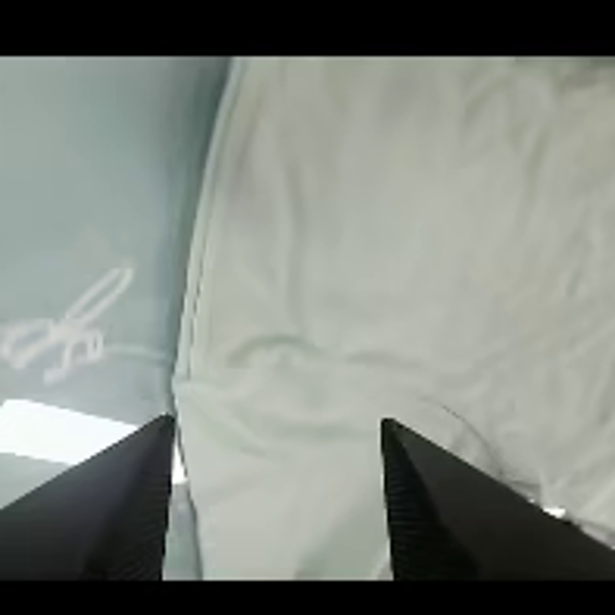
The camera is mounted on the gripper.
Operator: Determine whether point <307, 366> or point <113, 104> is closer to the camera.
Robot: It looks like point <113, 104> is nearer.
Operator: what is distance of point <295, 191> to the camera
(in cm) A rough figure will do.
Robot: The depth is 25cm.
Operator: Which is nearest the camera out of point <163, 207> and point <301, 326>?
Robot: The closer one is point <163, 207>.
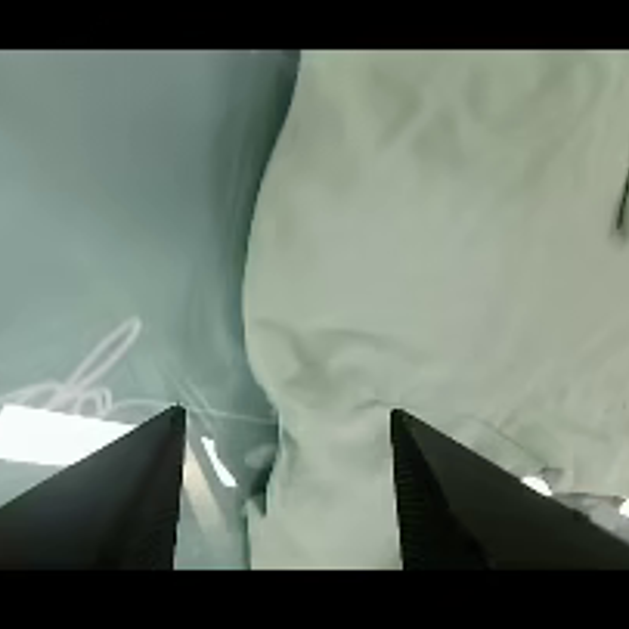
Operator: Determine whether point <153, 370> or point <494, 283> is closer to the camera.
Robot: It looks like point <153, 370> is nearer.
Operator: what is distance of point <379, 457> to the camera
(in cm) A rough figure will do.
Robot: The depth is 33cm.
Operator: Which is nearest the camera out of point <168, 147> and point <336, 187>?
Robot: The closer one is point <168, 147>.
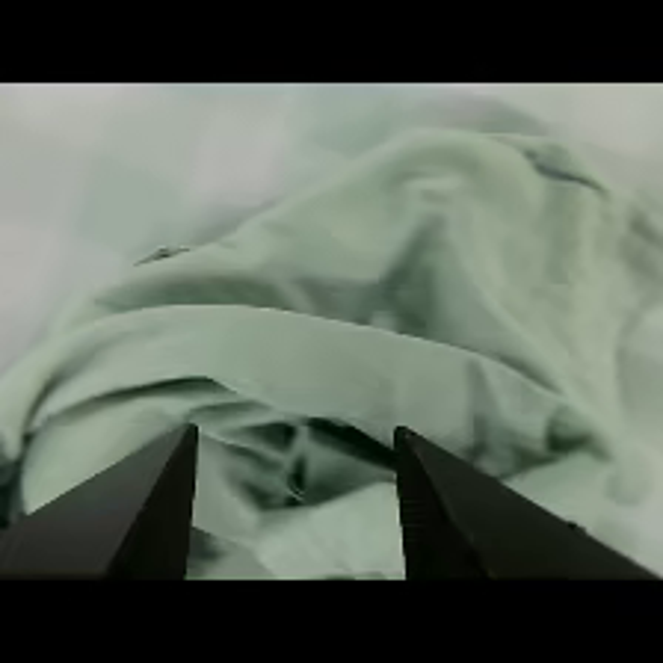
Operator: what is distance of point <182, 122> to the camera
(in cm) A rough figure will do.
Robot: The depth is 32cm.
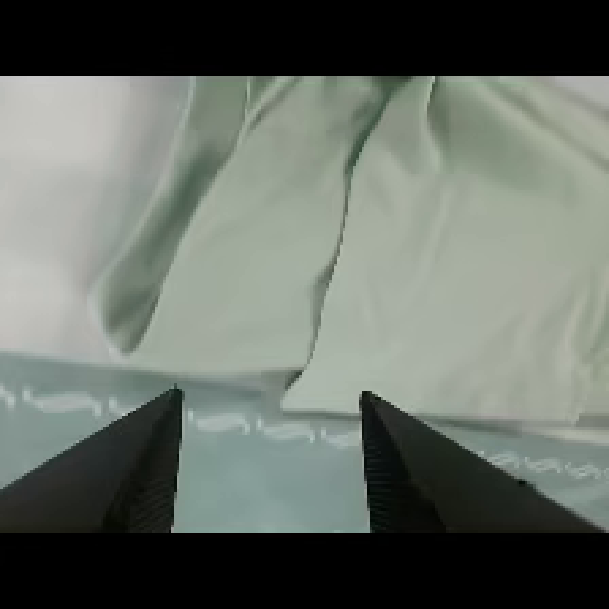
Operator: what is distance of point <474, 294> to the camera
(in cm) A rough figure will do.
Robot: The depth is 34cm.
